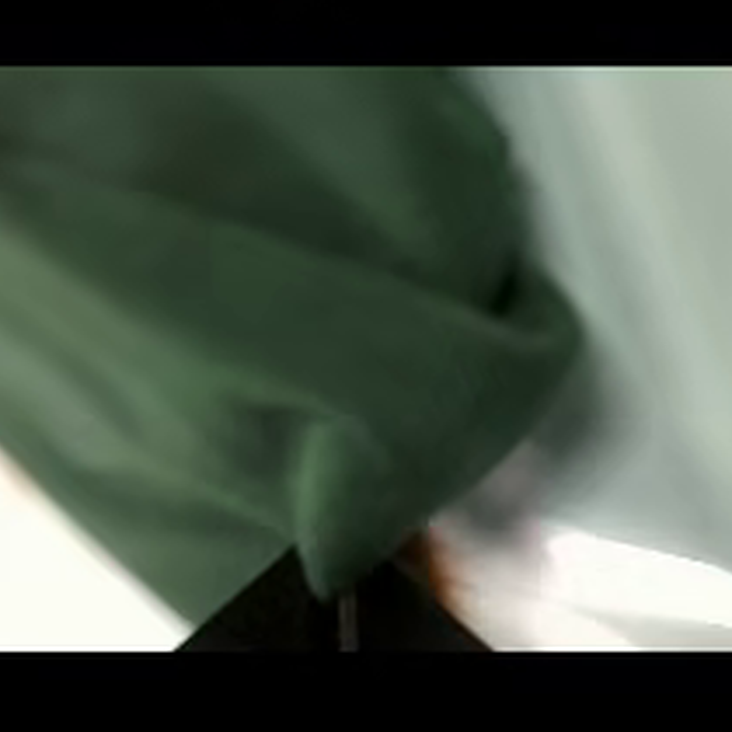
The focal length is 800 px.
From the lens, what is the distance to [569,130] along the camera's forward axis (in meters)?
0.108

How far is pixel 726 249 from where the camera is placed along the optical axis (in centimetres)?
10.1

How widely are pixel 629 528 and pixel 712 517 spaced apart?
0.045ft

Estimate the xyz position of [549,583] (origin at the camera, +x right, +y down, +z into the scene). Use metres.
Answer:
(0.033, 0.039, 0.143)

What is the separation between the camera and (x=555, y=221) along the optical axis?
4.46 inches

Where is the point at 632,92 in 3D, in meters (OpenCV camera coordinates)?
(0.033, -0.034, 0.103)

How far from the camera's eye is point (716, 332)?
0.105 m

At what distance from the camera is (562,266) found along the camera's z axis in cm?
11.5

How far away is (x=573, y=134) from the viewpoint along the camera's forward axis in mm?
108

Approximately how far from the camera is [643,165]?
10.4 centimetres

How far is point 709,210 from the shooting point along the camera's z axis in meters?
0.101

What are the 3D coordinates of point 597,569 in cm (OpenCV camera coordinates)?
(3.9, 3.4, 13.4)

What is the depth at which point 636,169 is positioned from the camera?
105mm

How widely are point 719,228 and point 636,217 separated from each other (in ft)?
0.034

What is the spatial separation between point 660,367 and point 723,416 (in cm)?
1.0

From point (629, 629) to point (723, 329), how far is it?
59 mm
